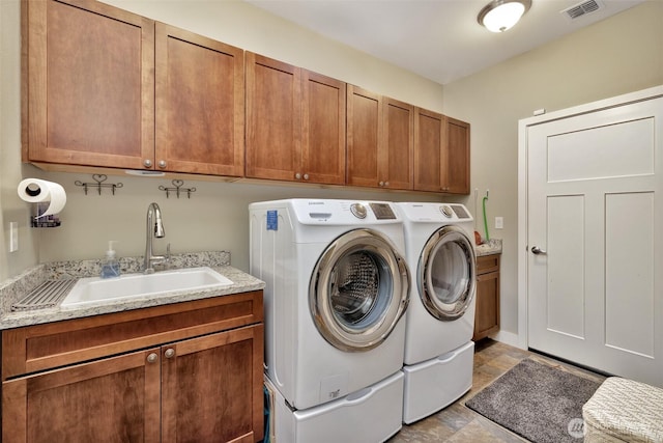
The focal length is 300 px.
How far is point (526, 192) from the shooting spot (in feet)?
8.77

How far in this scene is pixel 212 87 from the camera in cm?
163

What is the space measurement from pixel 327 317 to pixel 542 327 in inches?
89.9

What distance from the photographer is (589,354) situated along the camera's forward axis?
2340mm

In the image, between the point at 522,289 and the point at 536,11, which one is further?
the point at 522,289

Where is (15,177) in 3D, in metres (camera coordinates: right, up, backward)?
(-1.29, 0.18, -1.21)

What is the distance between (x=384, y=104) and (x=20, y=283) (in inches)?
93.1

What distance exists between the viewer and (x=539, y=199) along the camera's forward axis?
260 centimetres

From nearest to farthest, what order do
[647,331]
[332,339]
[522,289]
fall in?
[332,339] → [647,331] → [522,289]

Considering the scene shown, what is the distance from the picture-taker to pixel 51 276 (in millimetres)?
1512

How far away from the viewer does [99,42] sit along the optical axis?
4.46 feet

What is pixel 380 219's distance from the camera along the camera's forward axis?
1.58 m

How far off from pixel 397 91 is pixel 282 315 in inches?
98.3

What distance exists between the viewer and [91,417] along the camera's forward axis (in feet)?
3.66

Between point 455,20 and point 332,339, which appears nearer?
point 332,339

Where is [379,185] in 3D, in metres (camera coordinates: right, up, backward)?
(0.38, 0.29, -2.38)

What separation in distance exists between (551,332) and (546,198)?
1.15 m

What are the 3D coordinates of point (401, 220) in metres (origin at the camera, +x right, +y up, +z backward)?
(0.39, 0.01, -1.68)

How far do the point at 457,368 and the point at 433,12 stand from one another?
8.08ft

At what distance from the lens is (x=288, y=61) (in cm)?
229

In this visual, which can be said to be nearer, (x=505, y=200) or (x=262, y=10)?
(x=262, y=10)

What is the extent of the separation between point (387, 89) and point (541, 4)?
1.26m

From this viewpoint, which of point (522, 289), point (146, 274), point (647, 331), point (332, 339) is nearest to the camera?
point (332, 339)
